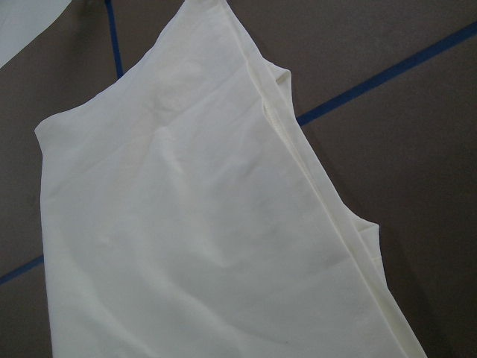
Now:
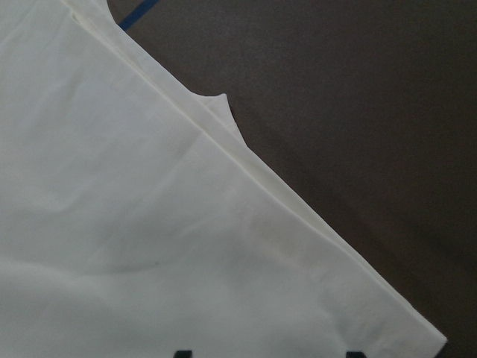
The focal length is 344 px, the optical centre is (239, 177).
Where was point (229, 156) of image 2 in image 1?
[369, 288]
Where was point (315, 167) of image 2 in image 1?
[444, 328]
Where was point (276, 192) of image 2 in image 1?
[402, 337]
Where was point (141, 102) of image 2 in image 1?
[303, 204]
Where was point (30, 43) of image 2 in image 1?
[222, 112]
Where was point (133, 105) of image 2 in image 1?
[296, 204]
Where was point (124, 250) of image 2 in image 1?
[264, 323]
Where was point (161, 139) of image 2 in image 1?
[313, 244]
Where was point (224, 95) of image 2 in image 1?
[377, 226]
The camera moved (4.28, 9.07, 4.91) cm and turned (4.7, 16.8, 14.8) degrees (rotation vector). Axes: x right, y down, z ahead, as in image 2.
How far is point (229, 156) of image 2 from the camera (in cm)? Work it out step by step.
Same point in image 1: (369, 288)
Lens distortion: small
Without the rotation = (369, 288) rotated by (-4.7, -16.8, -14.8) degrees = (291, 287)
Parallax in y = 287 − 156 = 131 px
Pixels from centre = 287 − 177 = 110 px
Depth = (focal length × move down − pixels from centre × move ahead) / parallax = (344 × 9.07 − 110 × 4.91) / 131 = (3120.08 − 540.1) / 131 = 2579.98 / 131 = 19.7 cm
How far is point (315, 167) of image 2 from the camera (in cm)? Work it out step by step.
Same point in image 1: (444, 328)
Lens distortion: small
Without the rotation = (444, 328) rotated by (-4.7, -16.8, -14.8) degrees = (360, 300)
Parallax in y = 300 − 167 = 133 px
Pixels from centre = 300 − 177 = 123 px
Depth = (focal length × move down − pixels from centre × move ahead) / parallax = (344 × 9.07 − 123 × 4.91) / 133 = (3120.08 − 603.93) / 133 = 2516.15 / 133 = 18.9 cm
